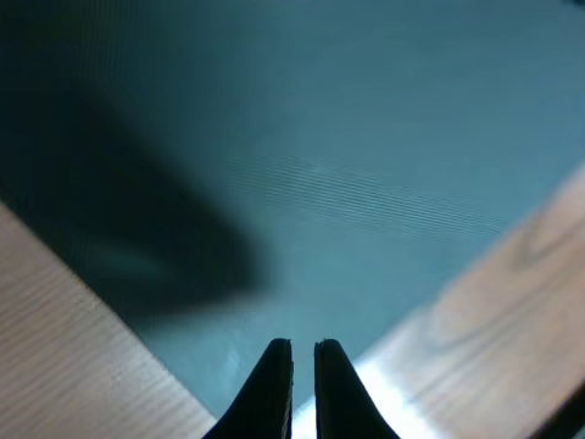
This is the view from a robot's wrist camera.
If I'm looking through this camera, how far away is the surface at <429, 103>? Approx. 0.216 m.
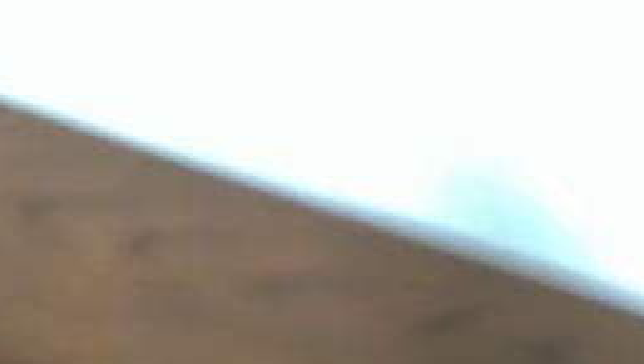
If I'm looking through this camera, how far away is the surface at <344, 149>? Approx. 0.652 m.
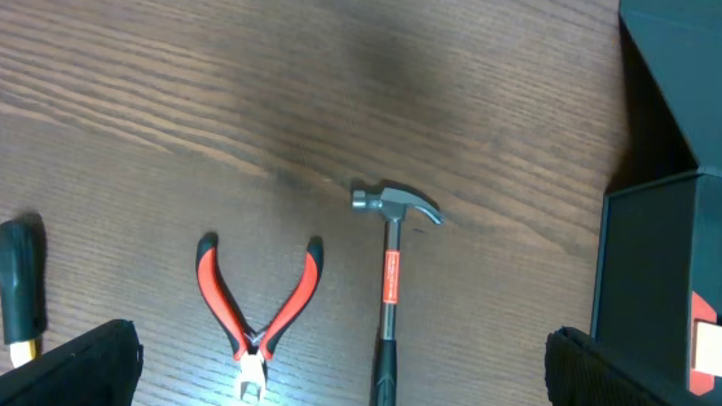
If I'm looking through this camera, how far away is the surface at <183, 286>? Approx. 0.280 m.
